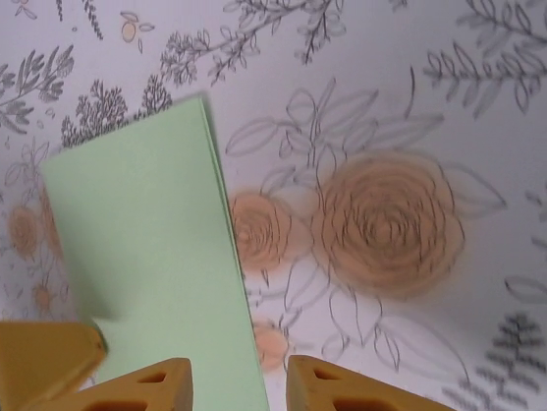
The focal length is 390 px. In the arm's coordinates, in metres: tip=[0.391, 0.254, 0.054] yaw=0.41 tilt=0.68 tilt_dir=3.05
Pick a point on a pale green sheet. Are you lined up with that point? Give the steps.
Pale green sheet: at (136, 196)
Going straight down, the gripper lands at: (306, 327)
Error right in the image ≈ -0.073 m
Error up in the image ≈ 0.040 m
Image right, in the arm's axes = (cos(yaw), sin(yaw)) = (cos(0.41), sin(0.41)) = (0.917, 0.399)
Image up, in the arm's axes = (-sin(yaw), cos(yaw)) = (-0.399, 0.917)
Move = error right * image right + error up * image up = -0.073 * (0.917, 0.399) + 0.040 * (-0.399, 0.917) = (-0.083, 0.008) m
New position = tip + move = (0.391, 0.254) + (-0.083, 0.008) = (0.308, 0.262) m
Distance to move = sqrt((-0.083)^2 + 0.008^2) = 0.083 m
Lined up (within 0.02 m)? 0.083 >= 0.02, so no
